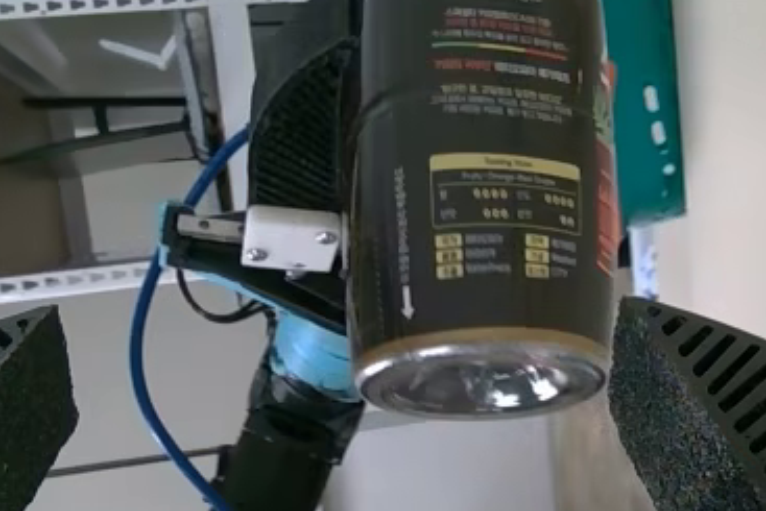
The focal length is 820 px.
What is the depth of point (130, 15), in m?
1.174
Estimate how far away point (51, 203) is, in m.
1.420
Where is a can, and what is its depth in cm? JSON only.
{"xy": [483, 199], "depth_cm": 17.3}
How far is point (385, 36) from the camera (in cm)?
19.1
